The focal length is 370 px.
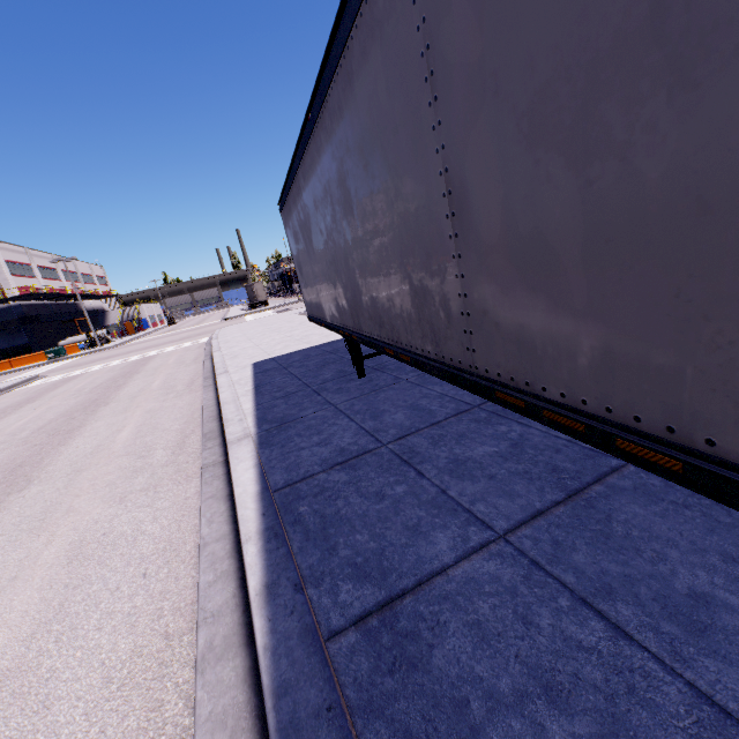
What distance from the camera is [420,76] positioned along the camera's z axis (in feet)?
6.85

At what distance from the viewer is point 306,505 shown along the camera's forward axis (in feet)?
10.6

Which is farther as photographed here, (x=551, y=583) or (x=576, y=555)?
(x=576, y=555)

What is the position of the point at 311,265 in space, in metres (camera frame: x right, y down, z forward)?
(-1.11, -1.98, 7.02)

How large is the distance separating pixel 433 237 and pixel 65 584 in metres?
4.36

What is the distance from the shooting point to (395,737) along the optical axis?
152 cm

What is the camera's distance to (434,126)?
2098 mm

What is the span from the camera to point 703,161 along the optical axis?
100cm

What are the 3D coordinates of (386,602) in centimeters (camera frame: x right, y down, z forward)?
(10, 135, 214)

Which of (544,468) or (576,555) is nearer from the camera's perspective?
(576,555)

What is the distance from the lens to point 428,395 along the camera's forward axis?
511 cm

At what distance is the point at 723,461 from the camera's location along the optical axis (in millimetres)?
1163

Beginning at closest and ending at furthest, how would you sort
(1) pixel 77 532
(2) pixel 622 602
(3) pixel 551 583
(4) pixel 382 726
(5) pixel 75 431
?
(4) pixel 382 726 → (2) pixel 622 602 → (3) pixel 551 583 → (1) pixel 77 532 → (5) pixel 75 431

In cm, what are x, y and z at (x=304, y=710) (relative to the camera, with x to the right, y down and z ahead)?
(-29, 154, 167)

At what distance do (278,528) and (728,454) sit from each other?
279 centimetres

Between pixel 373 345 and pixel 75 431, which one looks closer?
pixel 373 345

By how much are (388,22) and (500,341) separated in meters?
2.04

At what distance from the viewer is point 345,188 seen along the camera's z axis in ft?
12.7

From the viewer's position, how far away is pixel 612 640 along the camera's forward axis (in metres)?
1.69

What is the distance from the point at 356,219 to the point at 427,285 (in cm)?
155

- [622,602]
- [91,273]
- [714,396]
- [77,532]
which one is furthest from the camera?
[91,273]

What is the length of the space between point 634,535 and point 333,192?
4.23m

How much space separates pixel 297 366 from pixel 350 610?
23.0 ft
